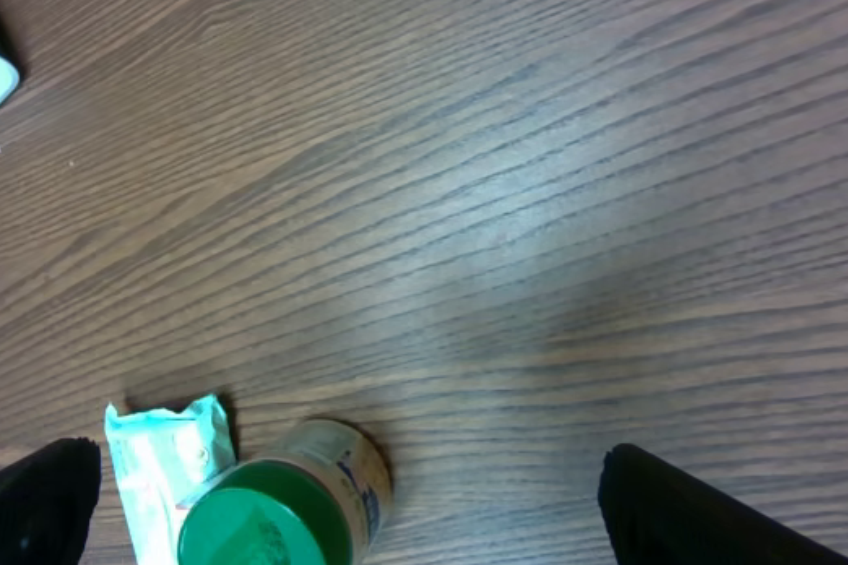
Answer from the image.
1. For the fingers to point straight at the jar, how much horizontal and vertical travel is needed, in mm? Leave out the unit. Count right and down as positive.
(-20, 84)
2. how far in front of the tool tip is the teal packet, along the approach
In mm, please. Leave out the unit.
137
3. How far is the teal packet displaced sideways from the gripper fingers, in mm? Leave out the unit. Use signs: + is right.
-94
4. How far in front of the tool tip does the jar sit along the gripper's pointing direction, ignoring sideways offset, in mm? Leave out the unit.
65
